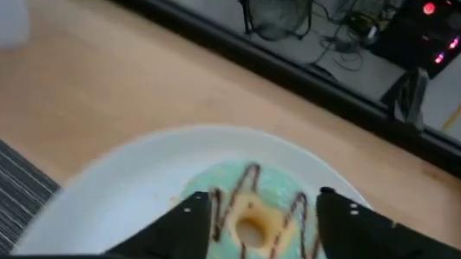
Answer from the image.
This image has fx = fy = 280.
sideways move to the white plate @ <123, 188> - left: 0.073 m
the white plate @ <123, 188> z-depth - 0.155 m
